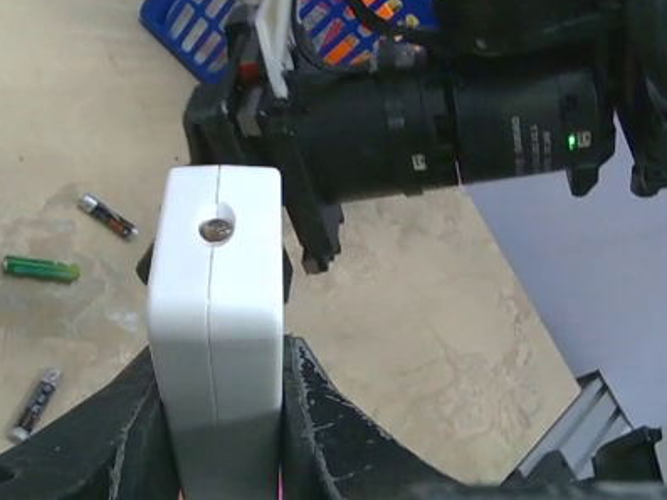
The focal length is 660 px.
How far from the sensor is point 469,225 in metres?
0.790

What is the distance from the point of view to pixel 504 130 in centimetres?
24.4

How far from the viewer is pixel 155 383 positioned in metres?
0.105

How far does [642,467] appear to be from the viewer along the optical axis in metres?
0.499

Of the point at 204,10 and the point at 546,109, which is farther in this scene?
the point at 204,10

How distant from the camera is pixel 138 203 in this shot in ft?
1.457

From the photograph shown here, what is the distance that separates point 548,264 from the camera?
2.708 ft

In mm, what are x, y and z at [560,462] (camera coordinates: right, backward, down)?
(220, -663, 207)

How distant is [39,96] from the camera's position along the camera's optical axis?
42.5 cm

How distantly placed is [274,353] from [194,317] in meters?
0.014

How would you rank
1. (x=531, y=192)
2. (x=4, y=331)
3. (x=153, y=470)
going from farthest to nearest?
(x=531, y=192)
(x=4, y=331)
(x=153, y=470)

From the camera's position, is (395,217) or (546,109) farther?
(395,217)

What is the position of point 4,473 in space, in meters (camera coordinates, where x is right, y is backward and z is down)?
(-0.036, -0.068, 0.024)

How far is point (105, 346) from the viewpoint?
0.376 meters

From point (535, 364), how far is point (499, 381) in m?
0.087

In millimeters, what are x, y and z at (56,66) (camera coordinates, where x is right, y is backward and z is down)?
(-198, -447, -132)

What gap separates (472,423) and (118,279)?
14.11 inches

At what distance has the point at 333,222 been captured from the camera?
0.283 metres

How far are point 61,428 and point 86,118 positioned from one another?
40.4 centimetres

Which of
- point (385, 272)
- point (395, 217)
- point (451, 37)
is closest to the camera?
point (451, 37)

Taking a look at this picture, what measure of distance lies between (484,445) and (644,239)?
324 millimetres

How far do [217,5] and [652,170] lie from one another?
37.1cm

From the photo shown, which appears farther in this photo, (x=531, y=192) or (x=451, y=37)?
(x=531, y=192)
